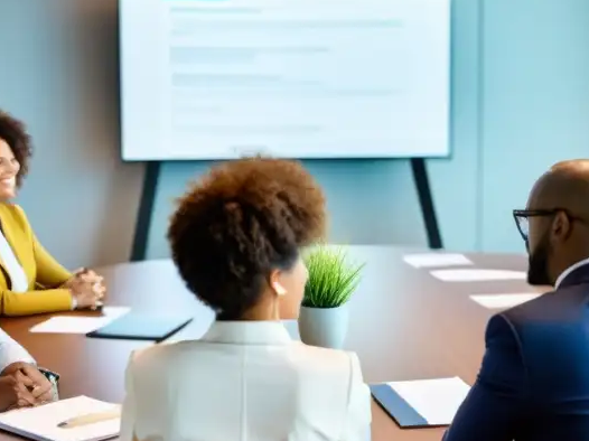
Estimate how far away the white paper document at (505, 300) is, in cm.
400.0
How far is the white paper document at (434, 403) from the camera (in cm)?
277.3
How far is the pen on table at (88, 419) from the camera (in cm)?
258.6
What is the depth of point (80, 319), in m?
3.688
